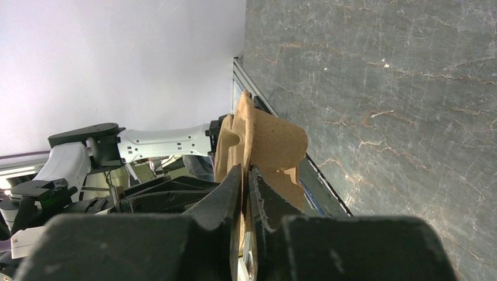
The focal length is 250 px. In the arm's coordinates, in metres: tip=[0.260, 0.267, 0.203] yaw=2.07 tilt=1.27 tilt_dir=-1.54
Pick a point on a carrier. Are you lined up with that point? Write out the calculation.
Carrier: pixel (266, 141)
Spot straight below the gripper: (467, 127)
Offset right in the image ≈ -0.011 m
Offset up in the image ≈ 0.011 m (measured in the arm's xy plane; from this camera angle, the point appears below the landing spot)
Image right, in the arm's axes = (cos(yaw), sin(yaw)) = (cos(2.07), sin(2.07)) = (-0.479, 0.878)
Image up, in the arm's axes = (-sin(yaw), cos(yaw)) = (-0.878, -0.479)
Move = offset right * image right + offset up * image up = -0.011 * (-0.479, 0.878) + 0.011 * (-0.878, -0.479) = (-0.004, -0.015) m
New position = tip + move = (0.260, 0.267) + (-0.004, -0.015) = (0.256, 0.252) m
Distance to move = sqrt((-0.004)^2 + (-0.015)^2) = 0.016 m
Lined up (within 0.02 m)? 0.016 < 0.02, so yes
